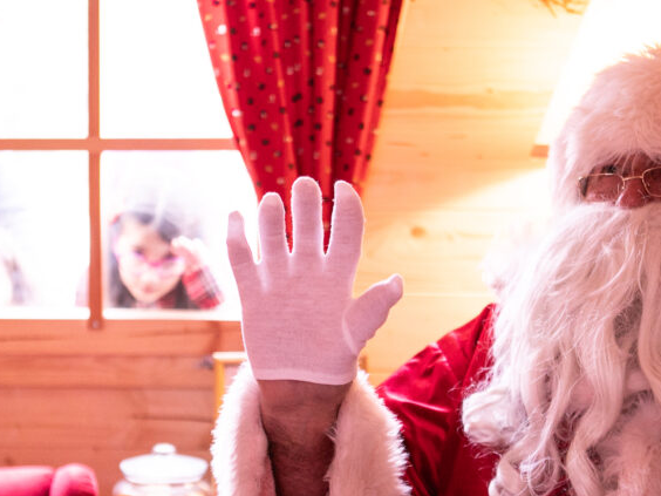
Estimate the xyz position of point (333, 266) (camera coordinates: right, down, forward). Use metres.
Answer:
(0.00, 0.02, 1.20)

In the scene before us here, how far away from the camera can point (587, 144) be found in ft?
4.93

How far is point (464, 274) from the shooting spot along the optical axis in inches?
93.8

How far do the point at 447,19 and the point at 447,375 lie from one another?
1085 millimetres

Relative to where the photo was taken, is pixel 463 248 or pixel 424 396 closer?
pixel 424 396

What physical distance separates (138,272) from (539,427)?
1.38 m

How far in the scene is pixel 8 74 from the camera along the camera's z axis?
2527 mm

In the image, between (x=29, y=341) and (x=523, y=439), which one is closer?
(x=523, y=439)

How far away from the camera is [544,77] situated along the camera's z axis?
2330 millimetres

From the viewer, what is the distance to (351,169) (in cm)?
228

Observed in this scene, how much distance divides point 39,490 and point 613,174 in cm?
122

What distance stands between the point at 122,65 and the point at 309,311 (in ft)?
4.95

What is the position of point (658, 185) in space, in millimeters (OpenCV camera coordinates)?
(482, -91, 1461)

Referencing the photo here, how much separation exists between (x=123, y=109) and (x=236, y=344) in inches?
25.9

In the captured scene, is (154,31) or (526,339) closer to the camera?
(526,339)

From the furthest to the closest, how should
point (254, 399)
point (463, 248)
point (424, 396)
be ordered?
point (463, 248), point (424, 396), point (254, 399)

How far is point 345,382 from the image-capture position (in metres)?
1.23

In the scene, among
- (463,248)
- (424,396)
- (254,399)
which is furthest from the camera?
(463,248)

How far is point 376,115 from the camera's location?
228cm

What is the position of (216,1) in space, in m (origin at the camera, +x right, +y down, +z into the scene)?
(-0.26, -0.56, 2.27)

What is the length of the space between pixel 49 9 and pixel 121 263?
2.15ft

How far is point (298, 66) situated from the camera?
2267mm

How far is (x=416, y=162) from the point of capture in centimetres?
237
